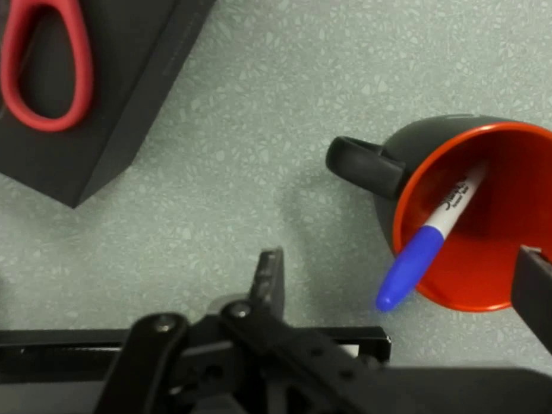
[request] From the camera, how far is the blue pen at (413, 262), in m?
[reply] about 0.178 m
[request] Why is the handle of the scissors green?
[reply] It's red, not green.
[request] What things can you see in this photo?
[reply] There is a mug lying on its side with a marker in it, a dark box, a red scissor handle, and parts of a black gripper on a speckled surface.
[request] does the surface at (232, 101) sit further than 0.2 m away from the lens
[reply] yes
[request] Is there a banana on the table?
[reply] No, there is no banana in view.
[request] Who's closer to the camera, the surface at (545, 369) or the surface at (4, 42)?
[reply] the surface at (4, 42)
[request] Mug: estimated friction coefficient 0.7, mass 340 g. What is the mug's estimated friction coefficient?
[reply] It's 0.7.
